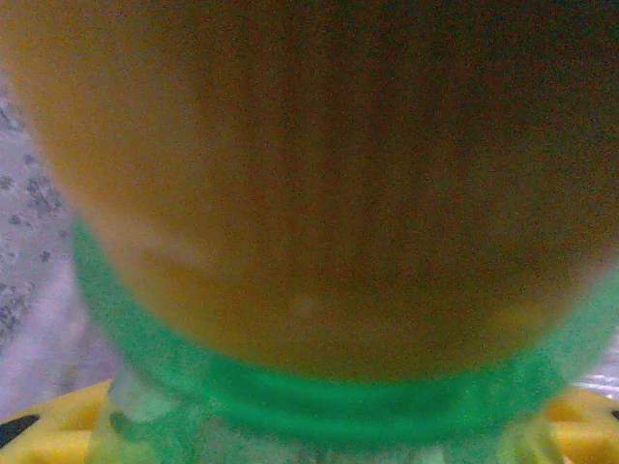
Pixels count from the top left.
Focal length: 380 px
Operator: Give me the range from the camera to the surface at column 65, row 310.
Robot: 38.0 centimeters
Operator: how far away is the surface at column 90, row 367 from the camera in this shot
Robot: 37.2 centimeters
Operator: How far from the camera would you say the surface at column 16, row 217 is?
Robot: 33.4 centimeters
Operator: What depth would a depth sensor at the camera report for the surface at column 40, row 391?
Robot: 36.6 centimeters
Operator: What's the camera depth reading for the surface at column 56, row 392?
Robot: 36.7 centimeters
